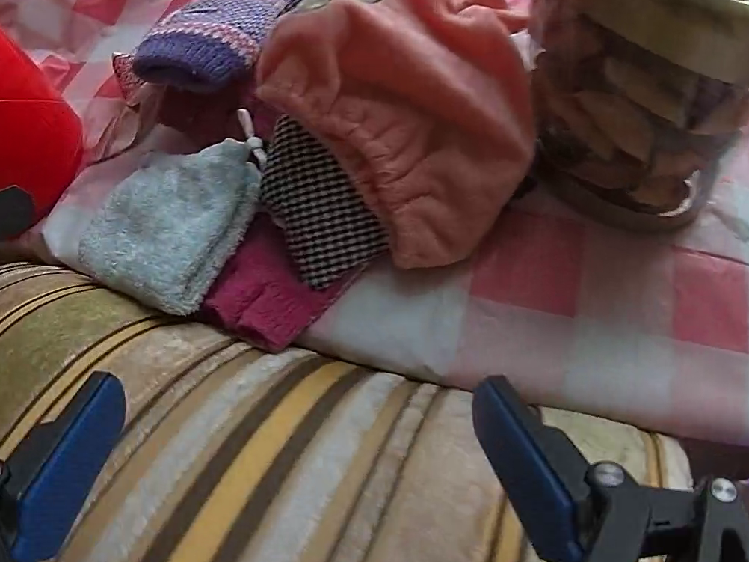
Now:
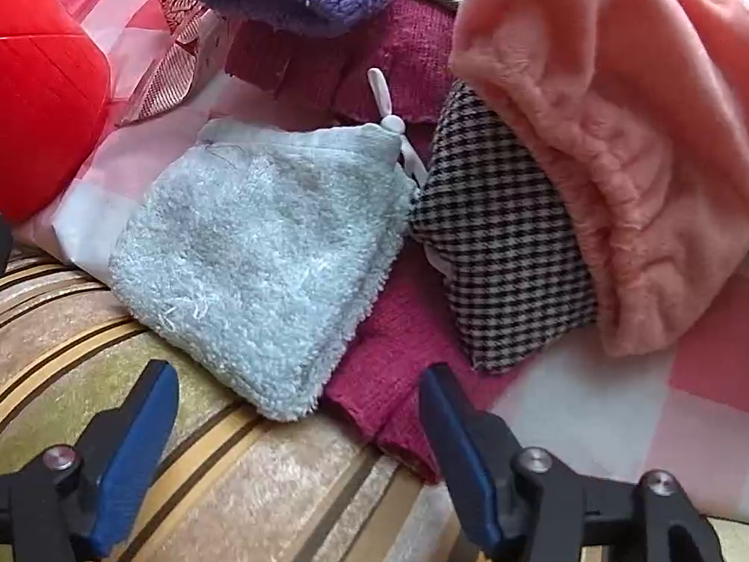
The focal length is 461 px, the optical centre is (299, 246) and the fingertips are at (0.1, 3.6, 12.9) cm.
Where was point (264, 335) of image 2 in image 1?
[164, 261]
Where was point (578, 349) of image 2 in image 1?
[385, 269]
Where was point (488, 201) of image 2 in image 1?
[297, 173]
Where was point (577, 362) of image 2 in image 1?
[385, 278]
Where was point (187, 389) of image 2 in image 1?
[120, 310]
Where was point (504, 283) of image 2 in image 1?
[315, 225]
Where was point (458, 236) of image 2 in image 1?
[280, 197]
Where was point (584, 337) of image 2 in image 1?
[389, 262]
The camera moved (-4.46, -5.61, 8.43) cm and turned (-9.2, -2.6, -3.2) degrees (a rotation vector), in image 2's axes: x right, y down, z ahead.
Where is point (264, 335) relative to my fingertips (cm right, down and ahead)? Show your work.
Match in image 1: (164, 261)
Lens distortion: small
Corrected for the turn = (164, 261) rotated by (9.2, 2.6, 3.2) degrees = (187, 180)
Parallax in y = 180 − 335 = -155 px
Pixels from centre = 180 − 246 = -66 px
Depth = (focal length × move down − pixels from centre × move ahead) / parallax = (461 × (-5.61) − (-66) × 8.43) / (-155) = (-2586.21 − (-556.38)) / (-155) = -2029.83 / (-155) = 13.1 cm
Right of the camera = (x − centre x) × depth / focal length = (264 − 299) × 13.1 / 461 = -1.0 cm
Down from the camera = (y − centre y) × depth / focal length = (335 − 246) × 13.1 / 461 = 2.5 cm
From the fingertips = (right, down, depth) − fingertips = (-1.0, 2.5, 13.1) − (0.1, 3.6, 12.9) = (-1.1, -1.1, 0.2) cm
Between the fingers? yes
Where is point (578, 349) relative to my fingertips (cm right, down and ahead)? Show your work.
Match in image 1: (385, 269)
Lens distortion: too large to triangulate
Depth ≈ 13.7 cm
Right of the camera ≈ 9.7 cm
Down from the camera ≈ 3.6 cm
From the fingertips = (right, down, depth) − fingertips = (9.7, 3.6, 13.7) − (0.1, 3.6, 12.9) = (9.6, 0.0, 0.8) cm
Between the fingers? no
